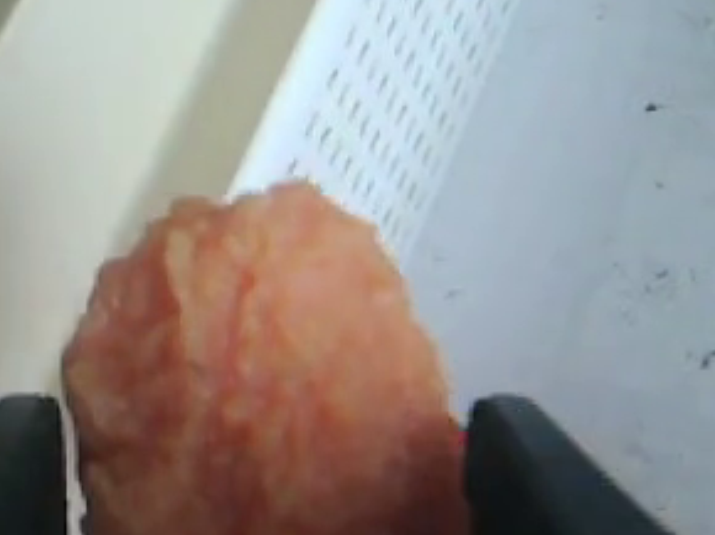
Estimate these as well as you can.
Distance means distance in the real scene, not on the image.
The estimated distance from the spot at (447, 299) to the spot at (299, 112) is 3.3 inches.
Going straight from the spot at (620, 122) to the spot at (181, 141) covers 4.3 inches.
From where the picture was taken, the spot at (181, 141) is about 9.6 inches away.
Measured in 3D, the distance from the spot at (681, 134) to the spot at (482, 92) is 1.9 inches.
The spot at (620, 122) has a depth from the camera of 11.6 inches.
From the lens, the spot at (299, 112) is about 8.7 inches away.
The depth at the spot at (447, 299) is 11.5 inches.
